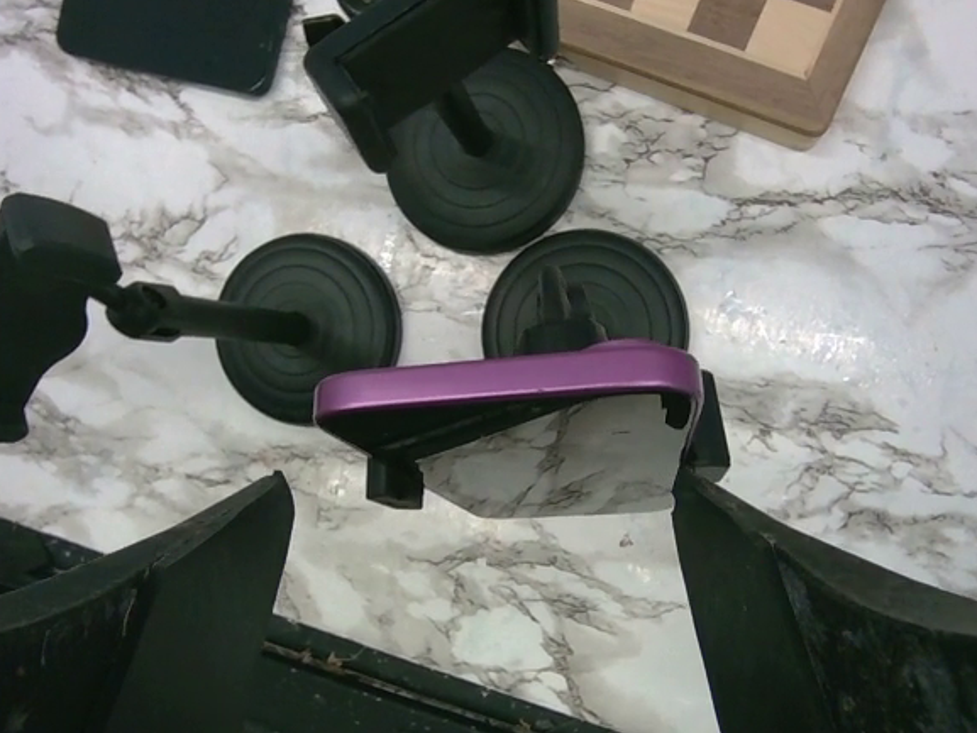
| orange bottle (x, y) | Not in the image. |
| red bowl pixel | Not found. |
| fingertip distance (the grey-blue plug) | Not visible. |
| wooden chessboard position in the image | (740, 48) |
